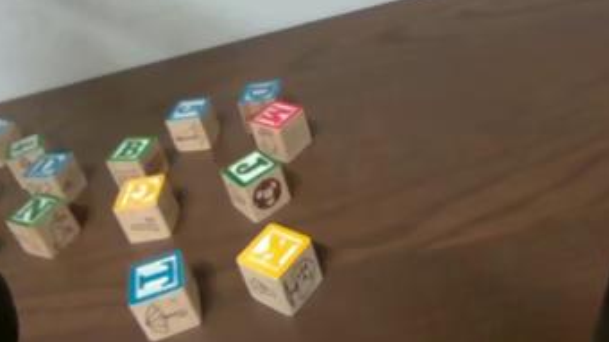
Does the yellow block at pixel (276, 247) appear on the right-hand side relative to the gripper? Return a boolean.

false

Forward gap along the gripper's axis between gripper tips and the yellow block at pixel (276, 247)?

0.173 m

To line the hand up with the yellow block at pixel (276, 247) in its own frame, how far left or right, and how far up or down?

0.012 m to the left and 0.119 m down

